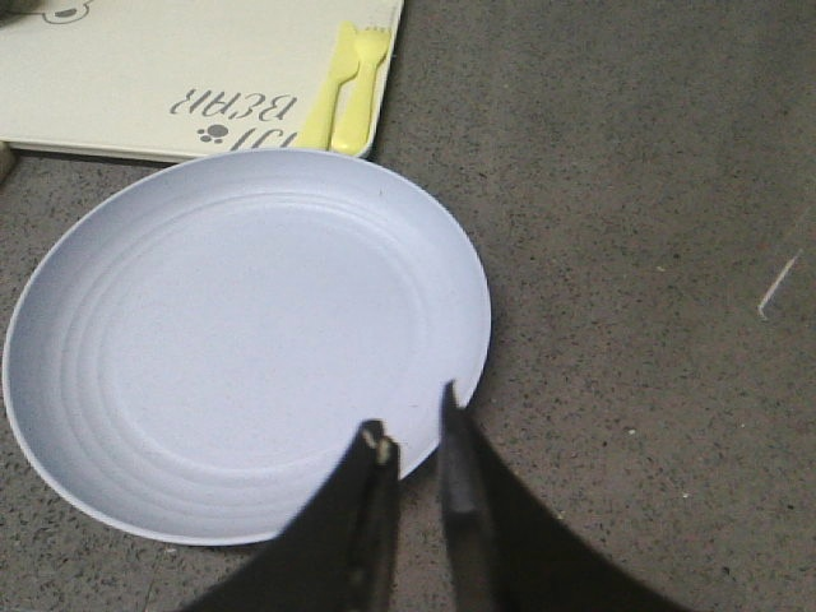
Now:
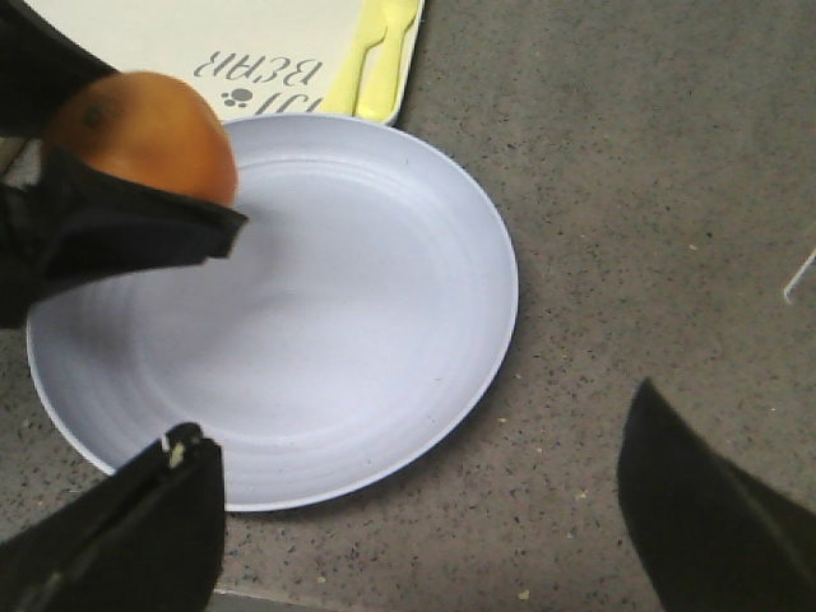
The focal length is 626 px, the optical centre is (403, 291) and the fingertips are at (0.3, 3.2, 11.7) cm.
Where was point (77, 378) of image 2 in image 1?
[54, 417]
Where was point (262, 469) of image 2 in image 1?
[241, 502]
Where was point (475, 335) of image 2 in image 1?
[450, 361]
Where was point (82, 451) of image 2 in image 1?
[58, 490]
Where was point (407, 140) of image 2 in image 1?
[380, 172]
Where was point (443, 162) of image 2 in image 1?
[415, 193]
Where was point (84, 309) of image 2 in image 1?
[61, 347]
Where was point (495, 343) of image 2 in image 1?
[469, 369]
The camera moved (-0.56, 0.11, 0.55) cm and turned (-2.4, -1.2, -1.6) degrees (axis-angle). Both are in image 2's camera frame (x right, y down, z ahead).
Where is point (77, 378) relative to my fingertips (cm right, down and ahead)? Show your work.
Match in image 1: (54, 417)
Lens distortion: small
With the camera's turn undone = (54, 417) rotated by (2.4, 1.2, 1.6) degrees = (70, 379)
Shift in x = 70 - 77 = -7 px, too small to triangulate
Depth ≈ 28.2 cm
Right of the camera = (x - centre x) * depth / focal length = (77 - 403) * 28.2 / 626 = -14.7 cm
Down from the camera = (y - centre y) * depth / focal length = (378 - 291) * 28.2 / 626 = 3.9 cm
Offset = (right, down, depth) - fingertips = (-14.7, 3.9, 28.2) - (0.3, 3.2, 11.7) = (-15.0, 0.7, 16.5) cm
If I closed now, would that point be between the fingertips? no
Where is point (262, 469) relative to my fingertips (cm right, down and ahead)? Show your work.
Match in image 1: (241, 502)
Lens distortion: small, but the shift is too small to rely on once the turn is undone
Depth ≈ 26.7 cm
Right of the camera = (x - centre x) * depth / focal length = (262 - 403) * 26.7 / 626 = -6.0 cm
Down from the camera = (y - centre y) * depth / focal length = (469 - 291) * 26.7 / 626 = 7.6 cm
Offset = (right, down, depth) - fingertips = (-6.0, 7.6, 26.7) - (0.3, 3.2, 11.7) = (-6.3, 4.4, 15.0) cm
If I closed now, would that point be between the fingertips? no
